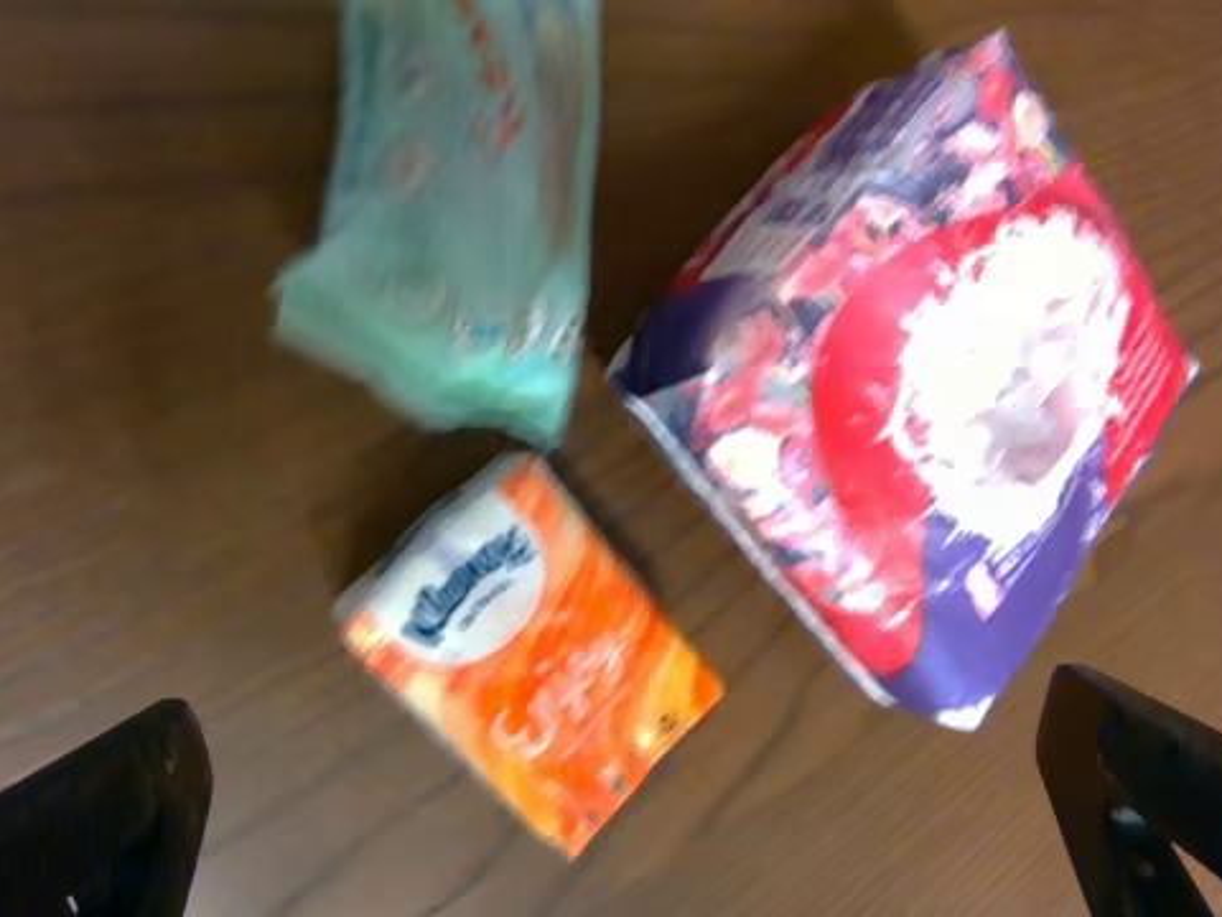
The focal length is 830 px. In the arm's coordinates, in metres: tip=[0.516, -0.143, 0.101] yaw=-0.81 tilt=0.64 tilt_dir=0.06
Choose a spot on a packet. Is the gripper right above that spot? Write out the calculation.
Packet: pixel (502, 622)
Where the gripper would land: (436, 648)
Error right in the image ≈ 0.014 m
Error up in the image ≈ 0.005 m
Image right, in the arm's axes = (cos(yaw), sin(yaw)) = (cos(-0.81), sin(-0.81)) = (0.689, -0.724)
Image up, in the arm's axes = (-sin(yaw), cos(yaw)) = (0.724, 0.689)
Move = error right * image right + error up * image up = 0.014 * (0.689, -0.724) + 0.005 * (0.724, 0.689) = (0.013, -0.007) m
Goal = tip + move = (0.516, -0.143) + (0.013, -0.007) = (0.529, -0.150) m
Distance to move = sqrt(0.013^2 + (-0.007)^2) = 0.015 m
Lined up (within 0.02 m)? 0.015 < 0.02, so yes
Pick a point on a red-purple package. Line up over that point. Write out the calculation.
Red-purple package: pixel (905, 370)
Where the gripper would land: (436, 648)
Error right in the image ≈ 0.092 m
Error up in the image ≈ 0.057 m
Image right, in the arm's axes = (cos(yaw), sin(yaw)) = (cos(-0.81), sin(-0.81)) = (0.689, -0.724)
Image up, in the arm's axes = (-sin(yaw), cos(yaw)) = (0.724, 0.689)
Move = error right * image right + error up * image up = 0.092 * (0.689, -0.724) + 0.057 * (0.724, 0.689) = (0.105, -0.027) m
Goal = tip + move = (0.516, -0.143) + (0.105, -0.027) = (0.621, -0.170) m
Distance to move = sqrt(0.105^2 + (-0.027)^2) = 0.108 m
Already lined up (within 0.02 m)? 0.108 >= 0.02, so no
